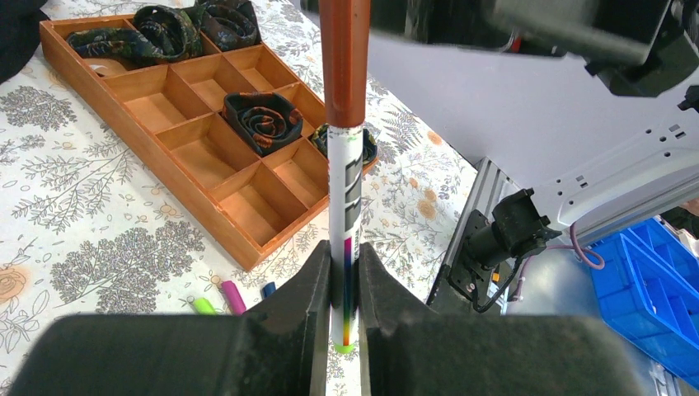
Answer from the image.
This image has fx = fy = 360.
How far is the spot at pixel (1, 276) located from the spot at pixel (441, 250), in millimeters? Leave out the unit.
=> 525
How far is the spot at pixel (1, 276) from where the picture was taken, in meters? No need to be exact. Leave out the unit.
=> 0.29
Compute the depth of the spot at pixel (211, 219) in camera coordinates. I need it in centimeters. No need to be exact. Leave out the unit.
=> 38
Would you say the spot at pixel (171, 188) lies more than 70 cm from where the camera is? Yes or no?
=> No
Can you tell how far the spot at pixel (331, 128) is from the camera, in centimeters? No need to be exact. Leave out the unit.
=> 10
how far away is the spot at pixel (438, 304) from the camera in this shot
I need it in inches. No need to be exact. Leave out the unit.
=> 20
